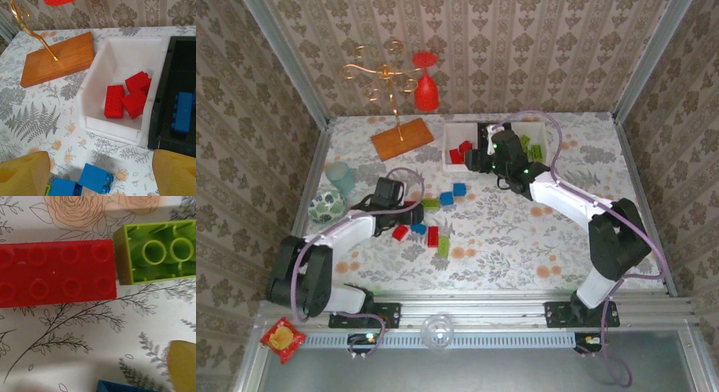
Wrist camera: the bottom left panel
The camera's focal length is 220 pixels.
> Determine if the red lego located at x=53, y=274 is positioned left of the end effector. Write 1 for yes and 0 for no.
1
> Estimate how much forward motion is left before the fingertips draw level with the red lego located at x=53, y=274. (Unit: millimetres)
About 29 mm along the axis.
